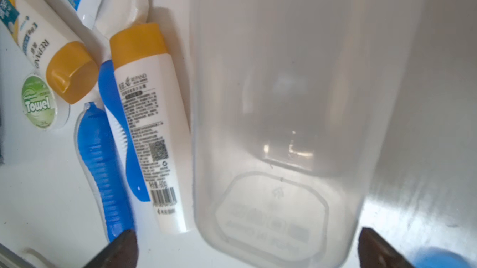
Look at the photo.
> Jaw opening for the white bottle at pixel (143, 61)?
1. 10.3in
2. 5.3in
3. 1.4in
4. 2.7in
3
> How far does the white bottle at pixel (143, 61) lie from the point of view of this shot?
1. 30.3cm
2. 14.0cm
2
